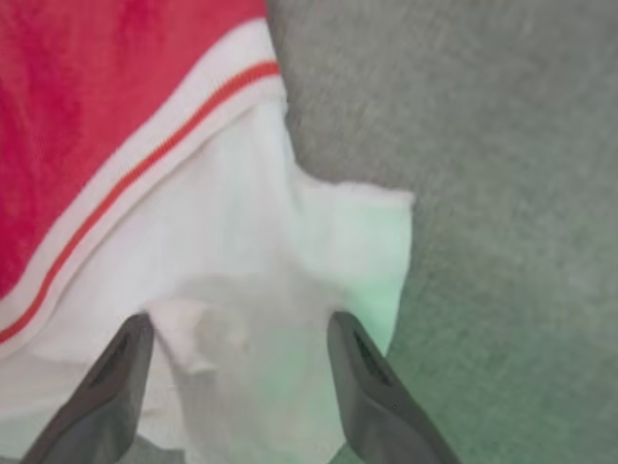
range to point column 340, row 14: 0.15 m.
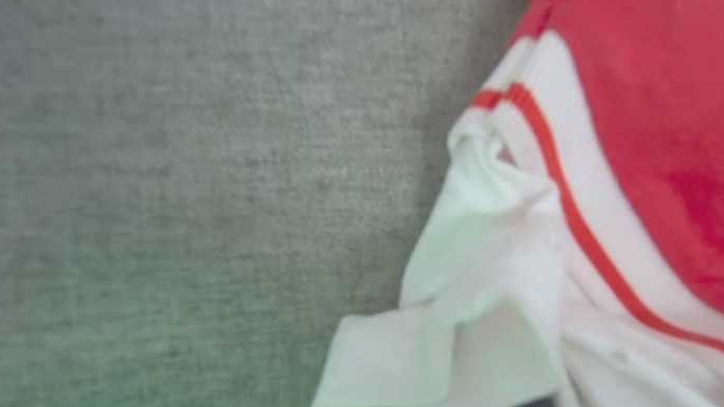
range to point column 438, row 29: 0.10 m.
